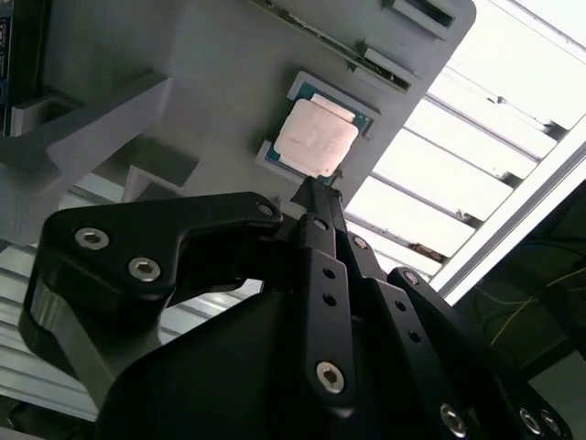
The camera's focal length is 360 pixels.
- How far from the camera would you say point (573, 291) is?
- ~1.331 m.
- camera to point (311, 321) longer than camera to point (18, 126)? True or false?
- False.
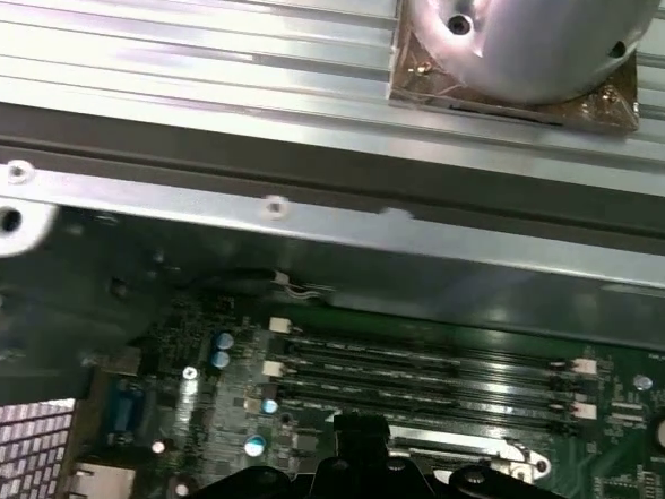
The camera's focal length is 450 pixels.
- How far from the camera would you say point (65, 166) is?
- ~0.087 m.
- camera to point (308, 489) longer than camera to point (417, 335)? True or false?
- False.
